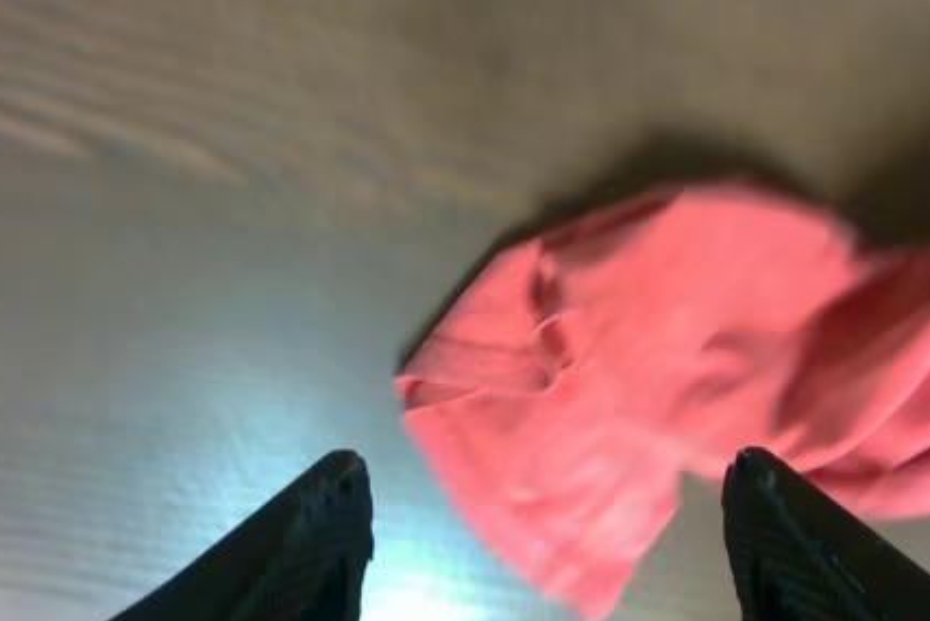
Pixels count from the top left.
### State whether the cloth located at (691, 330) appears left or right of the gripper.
right

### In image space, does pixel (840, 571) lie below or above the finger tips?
below

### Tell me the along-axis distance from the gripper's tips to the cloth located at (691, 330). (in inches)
8

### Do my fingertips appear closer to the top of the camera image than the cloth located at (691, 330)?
no

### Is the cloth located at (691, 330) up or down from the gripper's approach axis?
down

